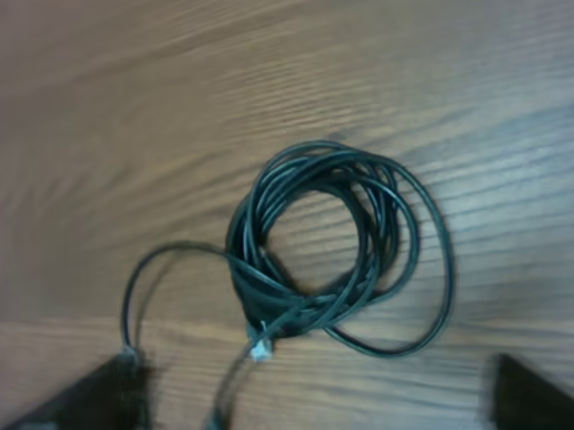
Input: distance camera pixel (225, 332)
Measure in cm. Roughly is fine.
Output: ~30 cm
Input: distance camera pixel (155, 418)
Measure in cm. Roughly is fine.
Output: ~32 cm
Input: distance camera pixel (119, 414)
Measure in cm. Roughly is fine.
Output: ~8 cm
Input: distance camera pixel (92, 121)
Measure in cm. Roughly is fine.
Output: ~38 cm
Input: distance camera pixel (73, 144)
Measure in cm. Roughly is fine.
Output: ~38 cm
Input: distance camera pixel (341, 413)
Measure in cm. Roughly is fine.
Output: ~26 cm
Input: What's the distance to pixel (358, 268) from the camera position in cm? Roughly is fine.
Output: ~24 cm
